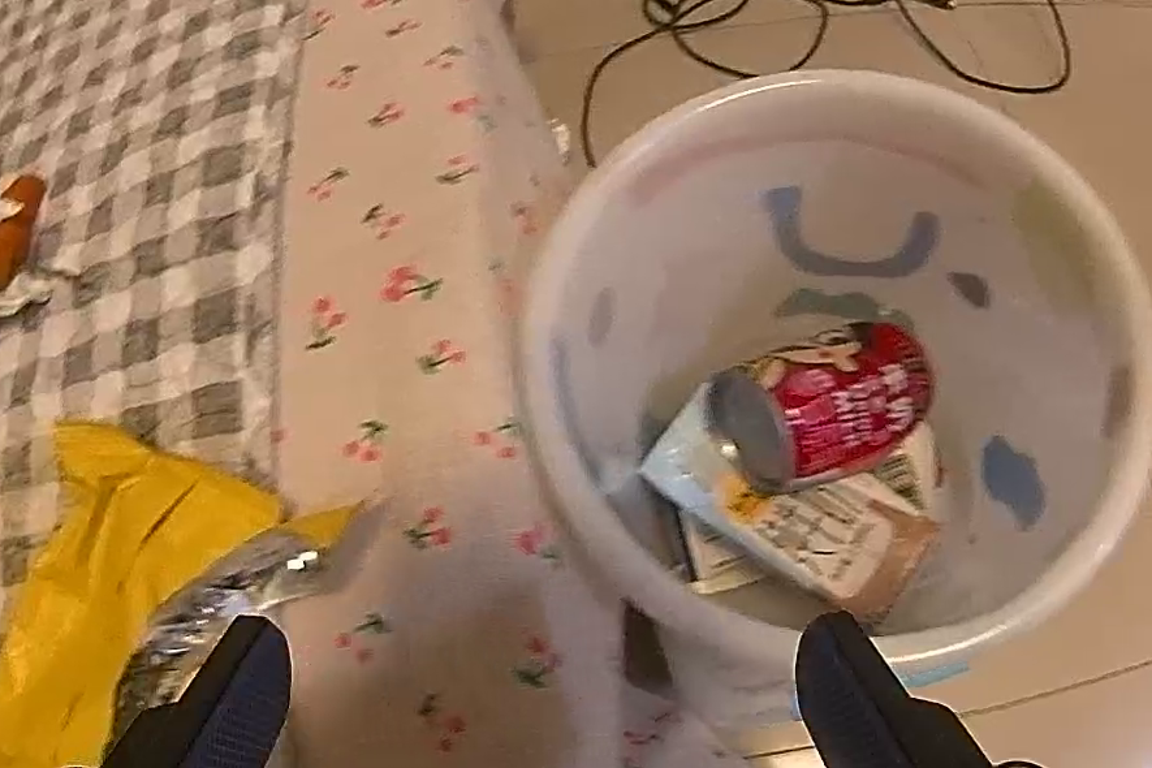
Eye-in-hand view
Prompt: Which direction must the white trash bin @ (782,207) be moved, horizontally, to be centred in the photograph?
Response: left

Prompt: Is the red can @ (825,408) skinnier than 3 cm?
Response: no

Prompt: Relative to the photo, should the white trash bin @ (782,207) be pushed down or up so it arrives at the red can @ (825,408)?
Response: down

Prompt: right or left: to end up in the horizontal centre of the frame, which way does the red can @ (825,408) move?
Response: left

